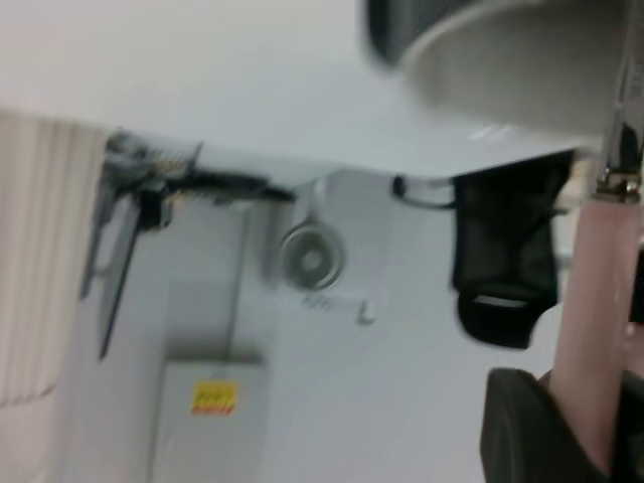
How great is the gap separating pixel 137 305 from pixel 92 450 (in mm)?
774

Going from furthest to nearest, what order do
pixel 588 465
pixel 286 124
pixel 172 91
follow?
pixel 286 124, pixel 172 91, pixel 588 465

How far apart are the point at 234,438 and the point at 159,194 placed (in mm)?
1666

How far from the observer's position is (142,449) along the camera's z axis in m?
3.191

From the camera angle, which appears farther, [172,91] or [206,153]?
[206,153]

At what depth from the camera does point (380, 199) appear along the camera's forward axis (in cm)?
307.3

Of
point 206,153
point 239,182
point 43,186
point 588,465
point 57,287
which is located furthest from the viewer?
point 239,182

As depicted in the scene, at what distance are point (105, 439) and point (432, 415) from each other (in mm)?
1738

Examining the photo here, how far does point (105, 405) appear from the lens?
3141 millimetres

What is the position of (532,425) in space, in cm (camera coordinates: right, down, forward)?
(3.5, 2.9, 10.0)

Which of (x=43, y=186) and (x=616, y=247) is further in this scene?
(x=43, y=186)

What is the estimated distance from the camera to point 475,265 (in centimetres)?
261.6

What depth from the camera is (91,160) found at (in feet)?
3.504

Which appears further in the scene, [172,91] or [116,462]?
[116,462]

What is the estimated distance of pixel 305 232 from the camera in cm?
261.6

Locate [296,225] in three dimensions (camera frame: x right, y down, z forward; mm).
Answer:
(-91, -93, 2725)

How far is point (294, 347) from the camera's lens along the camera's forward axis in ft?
10.671

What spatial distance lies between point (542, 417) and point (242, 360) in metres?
3.197

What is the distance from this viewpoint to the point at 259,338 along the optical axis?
3.224 meters

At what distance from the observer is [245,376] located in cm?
322.5

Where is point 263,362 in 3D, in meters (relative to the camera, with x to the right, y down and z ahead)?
(-0.283, 0.614, 3.234)

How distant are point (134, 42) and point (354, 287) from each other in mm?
2711

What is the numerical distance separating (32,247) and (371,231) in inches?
86.15
